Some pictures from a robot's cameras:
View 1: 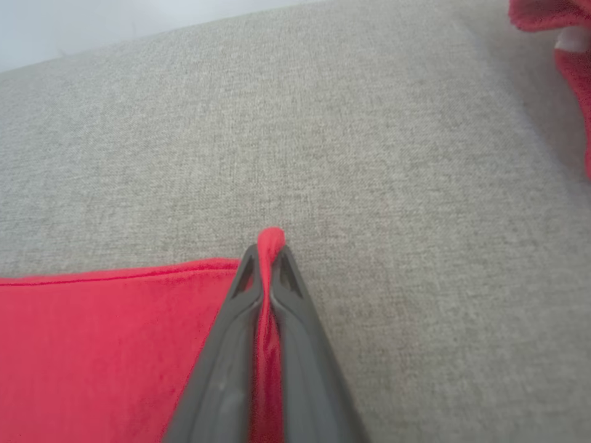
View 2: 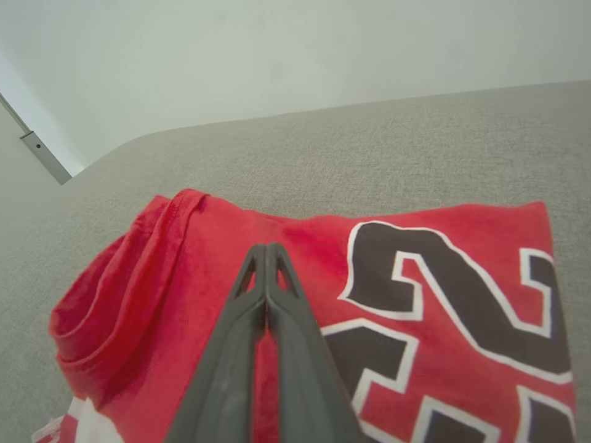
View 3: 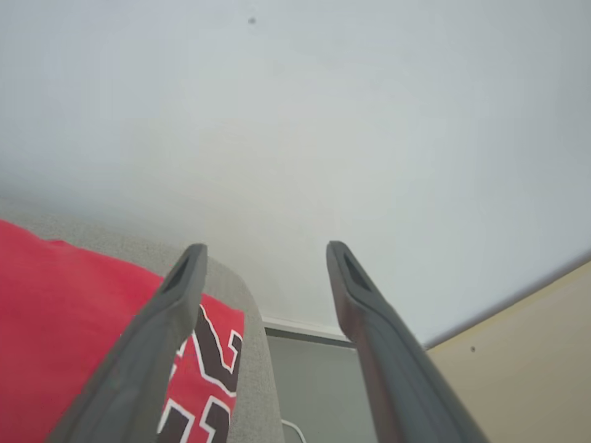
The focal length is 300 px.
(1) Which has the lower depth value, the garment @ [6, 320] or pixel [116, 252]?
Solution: the garment @ [6, 320]
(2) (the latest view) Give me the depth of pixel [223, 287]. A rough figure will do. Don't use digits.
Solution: three hundred twenty millimetres
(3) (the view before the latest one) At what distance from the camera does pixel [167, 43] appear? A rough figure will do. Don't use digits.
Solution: six hundred twenty millimetres
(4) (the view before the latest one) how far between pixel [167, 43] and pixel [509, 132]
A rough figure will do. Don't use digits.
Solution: six hundred forty-four millimetres
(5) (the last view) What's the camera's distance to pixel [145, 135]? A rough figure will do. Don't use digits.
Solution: three hundred fifty-seven millimetres
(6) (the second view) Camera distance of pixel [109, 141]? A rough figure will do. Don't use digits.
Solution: eight hundred seventy-four millimetres
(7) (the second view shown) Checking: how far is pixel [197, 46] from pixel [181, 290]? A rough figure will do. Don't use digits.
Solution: five hundred ninety-seven millimetres
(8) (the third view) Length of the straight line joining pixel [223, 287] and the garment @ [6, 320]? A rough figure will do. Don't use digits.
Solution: two hundred two millimetres
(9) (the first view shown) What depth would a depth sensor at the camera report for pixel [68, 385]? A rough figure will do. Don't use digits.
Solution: eighty-seven millimetres
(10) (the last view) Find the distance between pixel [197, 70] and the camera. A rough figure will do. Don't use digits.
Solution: three hundred twenty-seven millimetres
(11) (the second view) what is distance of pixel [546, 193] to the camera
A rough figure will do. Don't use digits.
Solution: one hundred seventy-one millimetres
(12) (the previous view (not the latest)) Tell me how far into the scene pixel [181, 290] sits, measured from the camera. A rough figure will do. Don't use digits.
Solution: one hundred fifty-six millimetres
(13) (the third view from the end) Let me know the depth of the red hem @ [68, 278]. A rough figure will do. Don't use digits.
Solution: one hundred eight millimetres
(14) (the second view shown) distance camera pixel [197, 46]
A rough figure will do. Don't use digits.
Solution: six hundred millimetres
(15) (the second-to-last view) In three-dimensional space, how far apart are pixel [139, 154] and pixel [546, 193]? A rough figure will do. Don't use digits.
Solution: four hundred seventy-two millimetres
